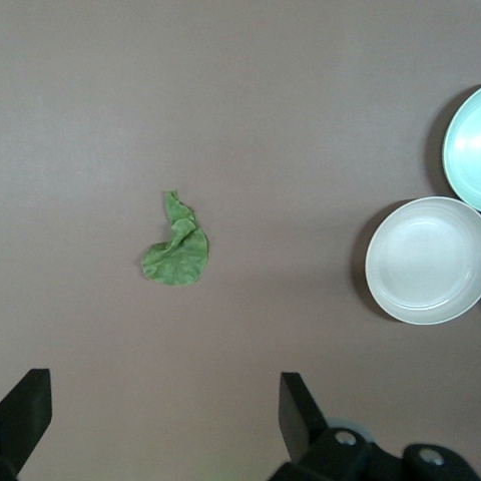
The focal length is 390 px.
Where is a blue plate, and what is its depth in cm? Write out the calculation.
Pixel: (475, 142)
Endpoints: (475, 92), (475, 207)
Span in the image = 207 - 92 = 115 px
Real span: about 16.5 cm
Depth = focal length * real span / span in the image = 390 * 16.5 / 115 = 56.0 cm
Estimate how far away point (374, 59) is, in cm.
56.4
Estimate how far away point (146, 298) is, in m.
0.624
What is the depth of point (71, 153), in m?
0.589
